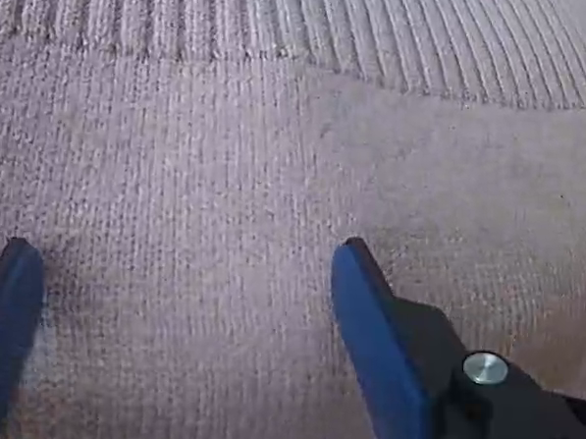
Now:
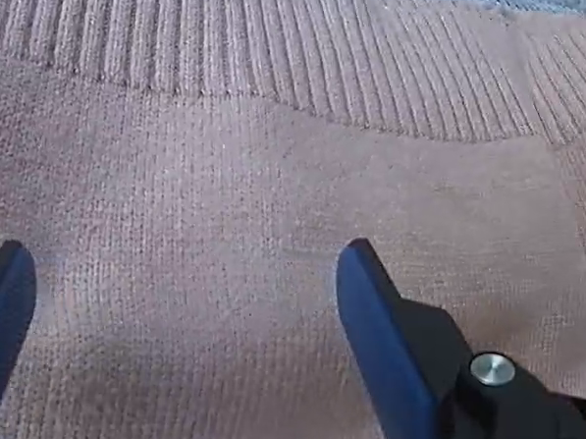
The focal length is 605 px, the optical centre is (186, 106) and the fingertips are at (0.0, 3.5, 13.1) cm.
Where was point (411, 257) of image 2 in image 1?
[485, 258]
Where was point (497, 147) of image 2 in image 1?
[576, 117]
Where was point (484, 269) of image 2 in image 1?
[567, 268]
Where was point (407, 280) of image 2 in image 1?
[482, 286]
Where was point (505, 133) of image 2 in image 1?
[583, 100]
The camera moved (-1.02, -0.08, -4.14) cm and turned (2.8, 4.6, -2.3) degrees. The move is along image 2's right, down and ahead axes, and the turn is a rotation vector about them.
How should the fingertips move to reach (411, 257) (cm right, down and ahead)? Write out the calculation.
Match in image 1: (485, 258)
Lens distortion: large, but it has little effect on this depth
Corrected for the turn = (485, 258) rotated by (-2.8, -4.6, 2.3) degrees = (424, 295)
Shift in y = 295 − 257 = 38 px
Pixels from centre = 295 − 106 = 189 px
Depth = (focal length × move down − pixels from centre × move ahead) / shift = (605 × (-0.08) − 189 × (-4.14)) / 38 = (-48.4 − (-782.46)) / 38 = 734.06 / 38 = 19.3 cm
Right of the camera ≈ 7.7 cm
Down from the camera ≈ 5.2 cm
From the fingertips = (right, down, depth) − fingertips = (7.7, 5.2, 19.3) − (0.0, 3.5, 13.1) = (7.7, 1.7, 6.2) cm
Between the fingers? no
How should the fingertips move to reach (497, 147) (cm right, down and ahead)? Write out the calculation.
Match in image 1: (576, 117)
Lens distortion: too large to triangulate
Estimated depth ≈ 24.3 cm
Right of the camera ≈ 13.8 cm
Down from the camera ≈ 1.8 cm
From the fingertips = (right, down, depth) − fingertips = (13.8, 1.8, 24.3) − (0.0, 3.5, 13.1) = (13.8, -1.7, 11.2) cm
Between the fingers? no
